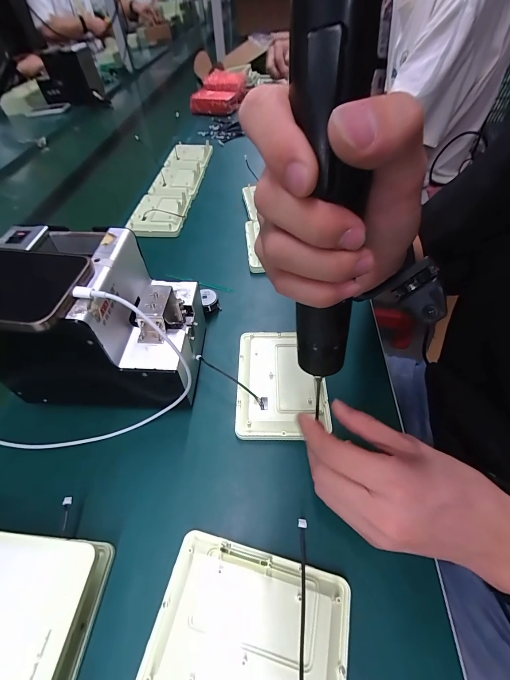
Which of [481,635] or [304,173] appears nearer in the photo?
[304,173]

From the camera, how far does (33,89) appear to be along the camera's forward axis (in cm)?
104.5

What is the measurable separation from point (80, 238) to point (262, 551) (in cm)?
33.6

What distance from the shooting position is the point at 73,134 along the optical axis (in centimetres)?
90.9

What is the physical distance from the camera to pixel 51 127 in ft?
3.630

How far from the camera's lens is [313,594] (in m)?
0.219

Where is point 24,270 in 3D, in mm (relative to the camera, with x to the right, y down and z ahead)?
(-220, -67, 284)

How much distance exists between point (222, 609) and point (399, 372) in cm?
43.9

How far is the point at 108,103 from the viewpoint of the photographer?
42.95 inches

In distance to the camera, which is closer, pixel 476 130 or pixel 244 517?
pixel 244 517

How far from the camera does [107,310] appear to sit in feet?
0.820

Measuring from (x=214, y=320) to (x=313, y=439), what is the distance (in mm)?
235

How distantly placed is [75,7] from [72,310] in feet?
8.191

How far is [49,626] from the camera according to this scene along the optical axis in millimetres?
193

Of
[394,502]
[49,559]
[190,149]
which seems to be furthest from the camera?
[190,149]

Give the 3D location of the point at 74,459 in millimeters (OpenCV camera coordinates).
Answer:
(-180, 118, 295)

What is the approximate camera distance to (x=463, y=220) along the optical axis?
10.27 inches

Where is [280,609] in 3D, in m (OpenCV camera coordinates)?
(0.018, 0.194, 0.213)

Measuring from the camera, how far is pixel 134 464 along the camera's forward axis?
0.295 metres

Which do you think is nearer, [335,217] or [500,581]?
[335,217]

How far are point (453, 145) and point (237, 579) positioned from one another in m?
0.985

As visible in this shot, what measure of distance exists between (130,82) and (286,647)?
2020mm

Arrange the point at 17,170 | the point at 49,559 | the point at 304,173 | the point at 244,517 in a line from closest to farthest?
1. the point at 304,173
2. the point at 49,559
3. the point at 244,517
4. the point at 17,170
